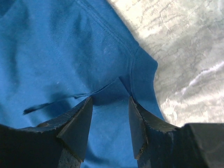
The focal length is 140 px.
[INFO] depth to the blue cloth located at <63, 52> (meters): 0.144
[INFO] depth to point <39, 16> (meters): 0.143
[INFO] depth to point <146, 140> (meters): 0.061
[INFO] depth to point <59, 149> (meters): 0.064
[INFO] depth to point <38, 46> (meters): 0.162
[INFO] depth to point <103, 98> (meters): 0.160
